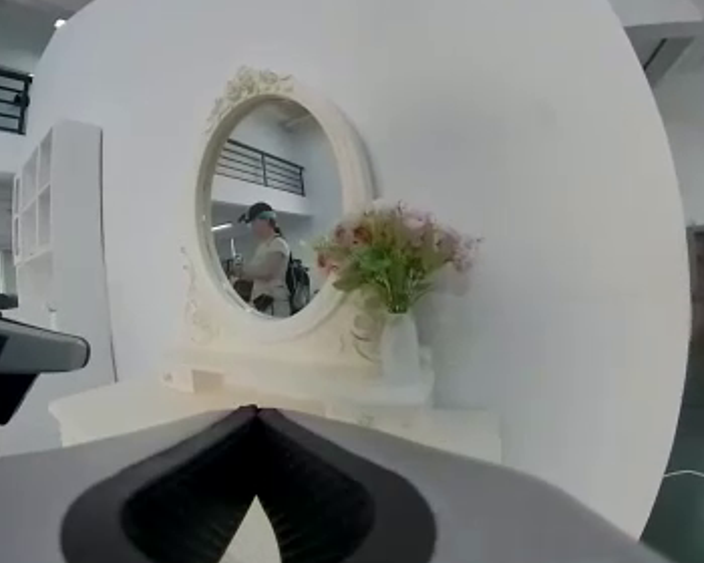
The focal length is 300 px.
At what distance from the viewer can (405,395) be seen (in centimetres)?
51.1

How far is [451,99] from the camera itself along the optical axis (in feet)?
1.693

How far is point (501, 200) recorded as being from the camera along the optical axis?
50.8cm

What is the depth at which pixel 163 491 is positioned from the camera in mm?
57

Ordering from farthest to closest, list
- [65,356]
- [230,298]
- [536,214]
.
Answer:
[230,298], [536,214], [65,356]

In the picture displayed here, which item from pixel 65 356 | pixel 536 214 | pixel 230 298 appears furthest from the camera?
pixel 230 298

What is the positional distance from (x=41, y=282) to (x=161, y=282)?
0.964 m

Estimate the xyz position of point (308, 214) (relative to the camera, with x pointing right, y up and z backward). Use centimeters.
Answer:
(-9.1, 14.9, -65.9)

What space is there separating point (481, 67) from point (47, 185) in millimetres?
1578

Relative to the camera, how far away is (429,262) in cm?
51.7

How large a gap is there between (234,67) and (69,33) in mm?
1849

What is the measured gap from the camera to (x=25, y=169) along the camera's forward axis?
972 millimetres

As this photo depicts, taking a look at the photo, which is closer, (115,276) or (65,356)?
(65,356)

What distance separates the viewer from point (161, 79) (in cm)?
74.8

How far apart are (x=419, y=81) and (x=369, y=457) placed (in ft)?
2.068

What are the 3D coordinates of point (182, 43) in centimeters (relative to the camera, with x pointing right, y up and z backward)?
(-49.2, 77.6, -70.8)

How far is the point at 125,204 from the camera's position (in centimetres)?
85.0

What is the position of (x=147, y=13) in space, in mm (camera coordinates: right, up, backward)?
(-719, 1077, -759)

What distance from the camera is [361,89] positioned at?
1.850ft

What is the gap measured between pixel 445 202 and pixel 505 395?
1.133ft

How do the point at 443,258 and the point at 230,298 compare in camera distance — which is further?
the point at 230,298

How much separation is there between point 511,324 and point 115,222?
3.986 feet

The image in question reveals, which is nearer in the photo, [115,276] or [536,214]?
[536,214]
